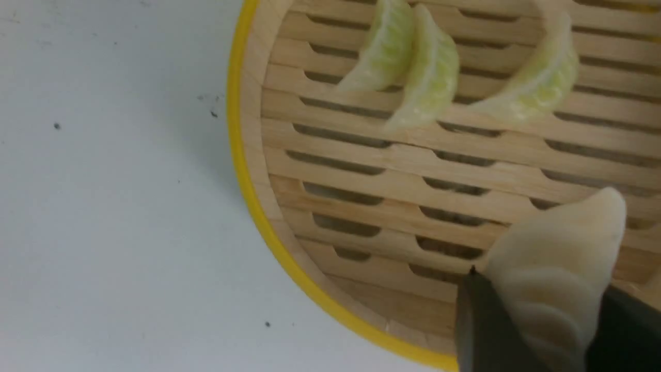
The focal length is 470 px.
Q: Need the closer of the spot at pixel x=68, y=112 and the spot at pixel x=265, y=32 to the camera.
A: The spot at pixel x=265, y=32
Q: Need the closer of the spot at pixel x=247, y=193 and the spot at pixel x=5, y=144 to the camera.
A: The spot at pixel x=247, y=193
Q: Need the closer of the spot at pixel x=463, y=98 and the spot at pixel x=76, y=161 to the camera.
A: The spot at pixel x=463, y=98
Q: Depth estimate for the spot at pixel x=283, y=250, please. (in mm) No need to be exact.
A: Approx. 197 mm
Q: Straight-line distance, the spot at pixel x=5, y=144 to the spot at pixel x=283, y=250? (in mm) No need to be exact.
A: Approx. 222 mm
